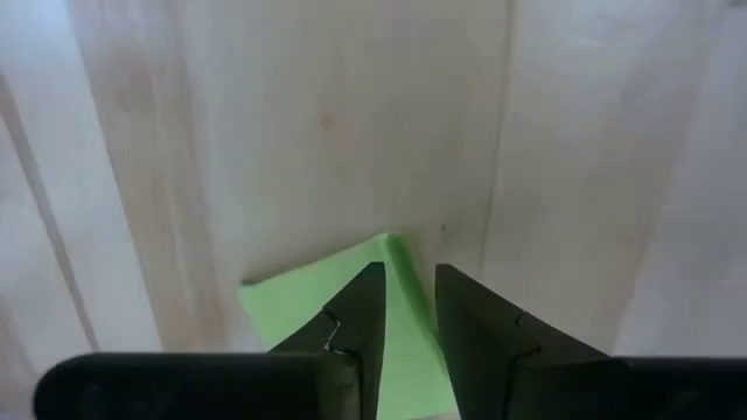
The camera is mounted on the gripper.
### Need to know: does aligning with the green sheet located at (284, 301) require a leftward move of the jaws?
yep

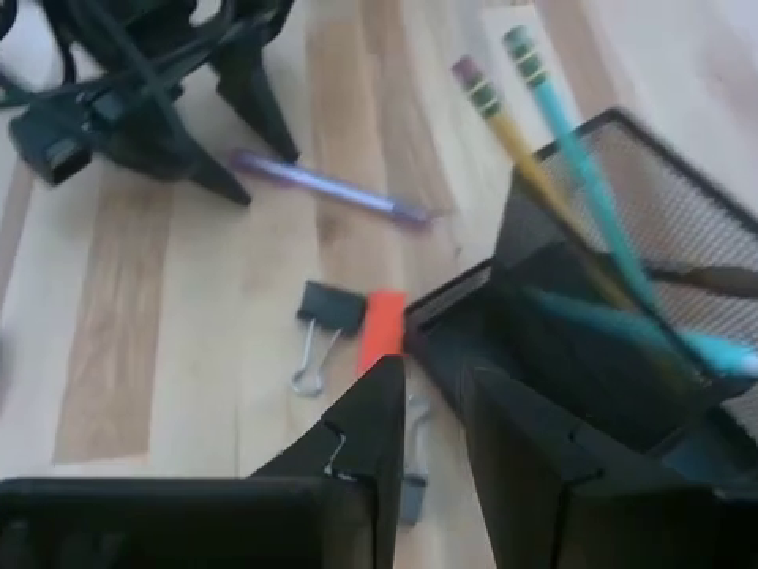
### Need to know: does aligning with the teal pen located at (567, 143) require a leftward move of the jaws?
nope

